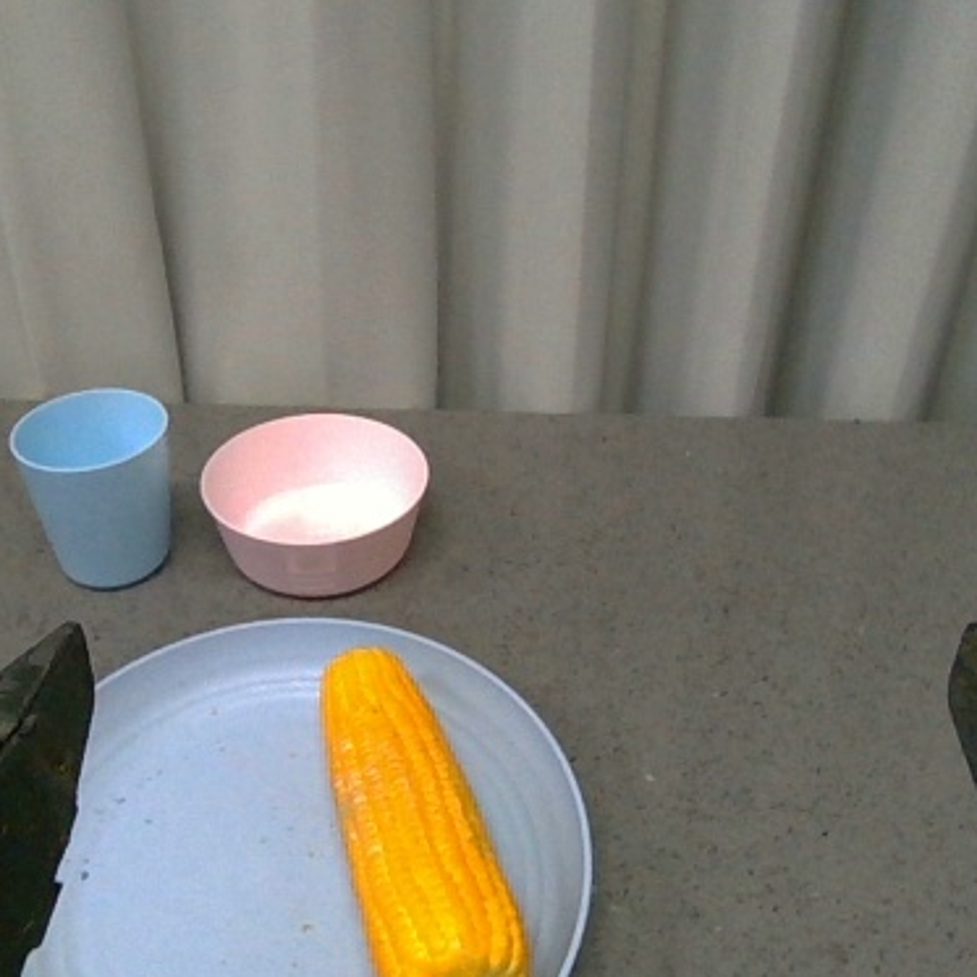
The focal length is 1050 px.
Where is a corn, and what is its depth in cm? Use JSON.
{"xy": [420, 836], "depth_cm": 35.3}
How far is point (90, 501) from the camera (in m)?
0.503
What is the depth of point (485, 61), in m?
0.606
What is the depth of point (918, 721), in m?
0.458
